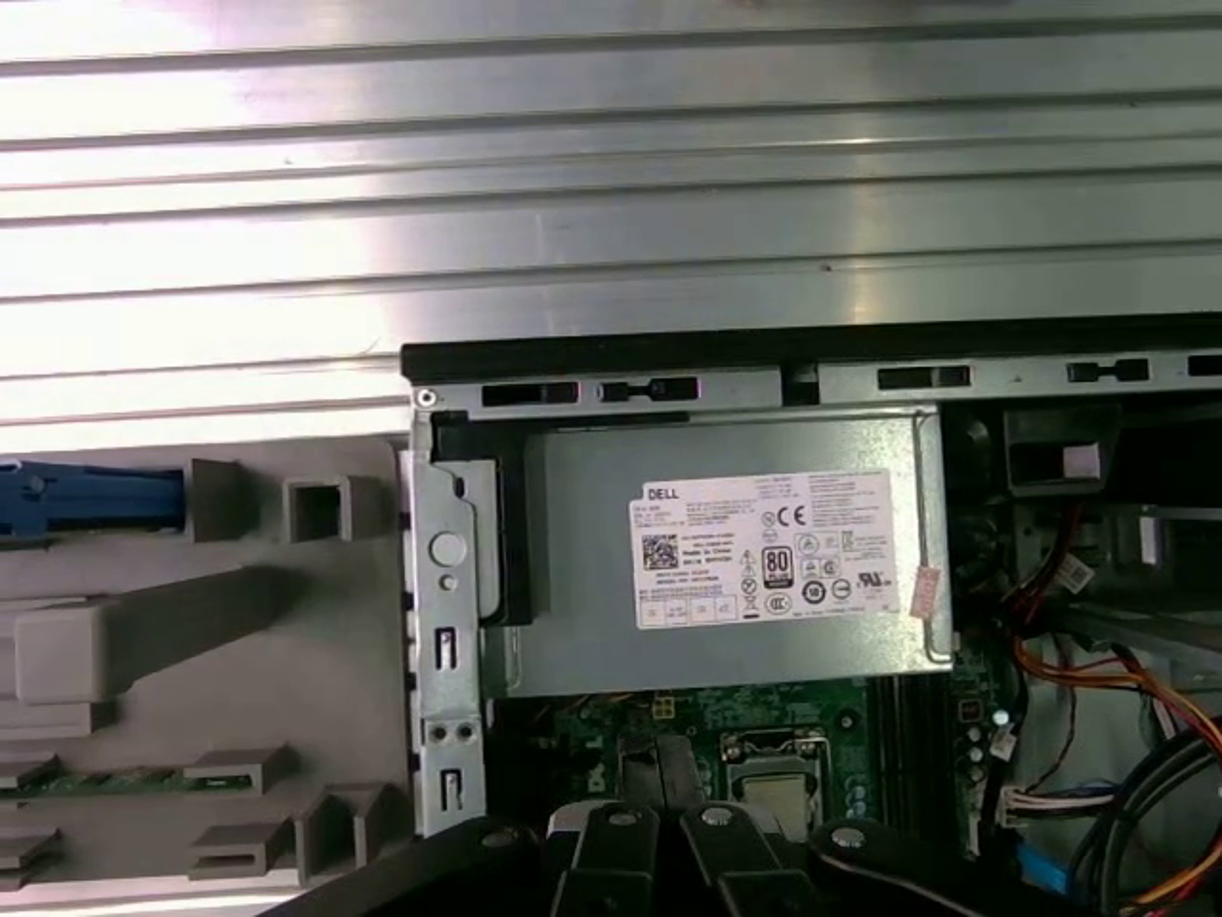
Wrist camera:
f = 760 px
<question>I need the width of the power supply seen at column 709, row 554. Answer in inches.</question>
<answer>3.1</answer>
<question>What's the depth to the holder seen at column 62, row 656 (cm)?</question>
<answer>22.7</answer>
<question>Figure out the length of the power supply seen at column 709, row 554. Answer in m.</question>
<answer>0.120</answer>
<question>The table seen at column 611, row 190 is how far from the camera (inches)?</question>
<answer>15.1</answer>
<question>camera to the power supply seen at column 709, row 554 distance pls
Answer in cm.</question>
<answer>21.9</answer>
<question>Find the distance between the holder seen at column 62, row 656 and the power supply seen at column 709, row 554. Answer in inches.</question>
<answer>7.8</answer>
